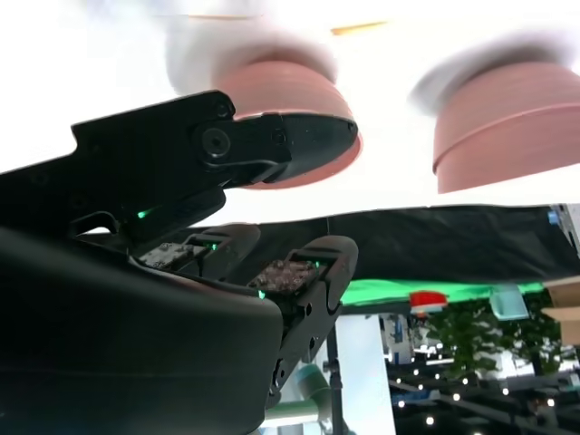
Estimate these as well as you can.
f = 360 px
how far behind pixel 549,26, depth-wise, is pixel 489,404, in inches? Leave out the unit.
163.8
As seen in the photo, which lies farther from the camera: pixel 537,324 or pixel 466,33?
pixel 537,324
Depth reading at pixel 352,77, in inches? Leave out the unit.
10.5
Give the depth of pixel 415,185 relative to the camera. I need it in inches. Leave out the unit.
20.2
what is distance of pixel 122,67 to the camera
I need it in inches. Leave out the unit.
8.9
